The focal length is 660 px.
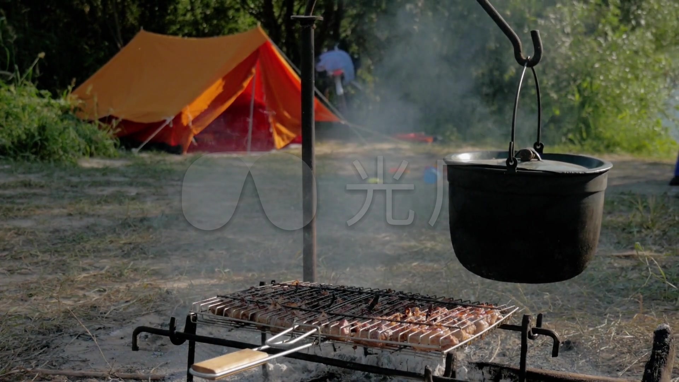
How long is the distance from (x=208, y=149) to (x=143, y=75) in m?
1.24

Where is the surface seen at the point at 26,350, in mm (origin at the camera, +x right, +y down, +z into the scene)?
(-1154, 588, 2439)

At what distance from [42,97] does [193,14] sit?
172 inches

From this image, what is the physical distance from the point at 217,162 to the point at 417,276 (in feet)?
14.3

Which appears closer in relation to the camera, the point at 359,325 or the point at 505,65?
the point at 359,325

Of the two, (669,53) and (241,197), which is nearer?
(241,197)

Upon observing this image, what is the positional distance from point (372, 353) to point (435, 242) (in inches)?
82.9

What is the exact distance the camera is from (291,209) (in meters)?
5.13

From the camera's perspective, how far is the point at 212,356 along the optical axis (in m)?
2.53

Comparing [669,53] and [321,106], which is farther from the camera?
[669,53]

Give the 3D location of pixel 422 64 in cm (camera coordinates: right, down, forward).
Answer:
(125, -191, 1002)

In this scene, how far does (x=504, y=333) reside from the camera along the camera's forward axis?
110 inches

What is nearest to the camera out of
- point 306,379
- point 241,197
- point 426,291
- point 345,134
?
point 306,379

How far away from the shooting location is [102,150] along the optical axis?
7543 millimetres

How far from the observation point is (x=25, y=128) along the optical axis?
22.9 ft

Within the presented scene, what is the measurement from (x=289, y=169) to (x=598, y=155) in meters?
4.24

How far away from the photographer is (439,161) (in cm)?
733

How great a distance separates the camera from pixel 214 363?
1472mm

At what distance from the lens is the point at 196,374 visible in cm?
144

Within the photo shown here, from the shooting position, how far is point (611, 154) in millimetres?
8938

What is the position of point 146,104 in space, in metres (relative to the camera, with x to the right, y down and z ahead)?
(-2.31, -1.04, 7.94)

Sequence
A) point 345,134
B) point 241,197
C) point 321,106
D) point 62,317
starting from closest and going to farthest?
point 62,317
point 241,197
point 321,106
point 345,134

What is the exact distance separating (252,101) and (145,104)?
4.20 feet
